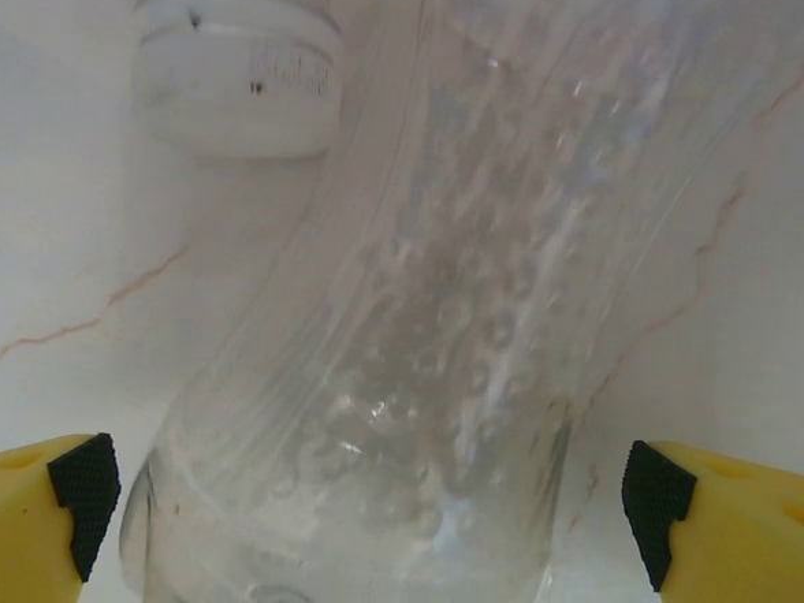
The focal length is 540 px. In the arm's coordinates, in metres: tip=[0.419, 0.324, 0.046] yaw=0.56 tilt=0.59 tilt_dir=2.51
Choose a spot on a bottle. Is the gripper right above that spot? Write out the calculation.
Bottle: at (364, 451)
Going straight down, the gripper lands at: (401, 432)
Error right in the picture ≈ -0.009 m
Error up in the picture ≈ -0.005 m
Picture right, in the arm's axes = (cos(yaw), sin(yaw)) = (cos(0.56), sin(0.56)) = (0.847, 0.531)
Picture up, in the arm's axes = (-sin(yaw), cos(yaw)) = (-0.531, 0.847)
Move = error right × picture right + error up × picture up = -0.009 × (0.847, 0.531) + (-0.005) × (-0.531, 0.847) = (-0.005, -0.009) m
New position = tip + move = (0.419, 0.324) + (-0.005, -0.009) = (0.414, 0.315) m
Length of the move = √((-0.005)² + (-0.009)²) = 0.010 m
Lined up (within 0.02 m)? 0.010 < 0.02, so yes
